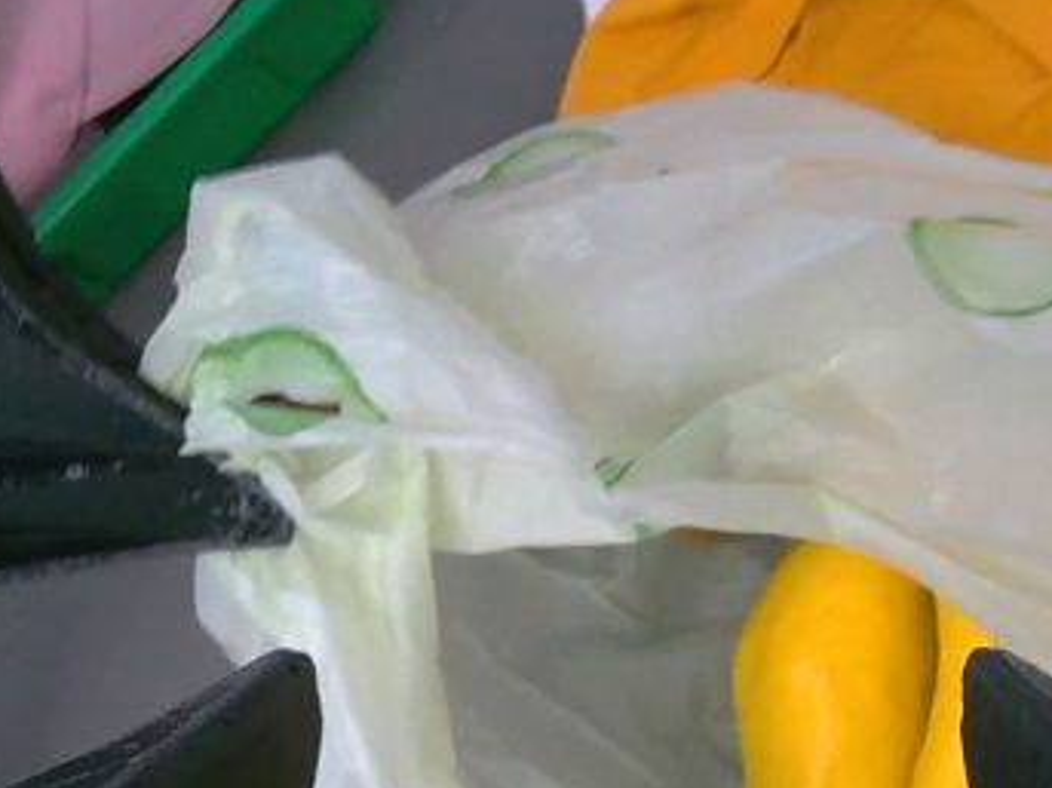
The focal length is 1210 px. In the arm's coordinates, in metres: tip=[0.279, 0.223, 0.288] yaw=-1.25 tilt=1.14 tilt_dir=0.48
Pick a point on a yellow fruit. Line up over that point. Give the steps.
Yellow fruit: pixel (838, 706)
Going straight down, the gripper lands at: (883, 758)
Gap right in the image ≈ -0.013 m
Gap up in the image ≈ 0.016 m
Image right, in the arm's axes = (cos(yaw), sin(yaw)) = (cos(-1.25), sin(-1.25)) = (0.315, -0.949)
Image up, in the arm's axes = (-sin(yaw), cos(yaw)) = (0.949, 0.315)
Move = gap right × image right + gap up × image up = -0.013 × (0.315, -0.949) + 0.016 × (0.949, 0.315) = (0.011, 0.017) m
Target = tip + move = (0.279, 0.223) + (0.011, 0.017) = (0.290, 0.240) m
Distance to move = √(0.011² + 0.017²) = 0.02025 m
Lined up already (within 0.02 m)? 0.02025 ≥ 0.02, so no
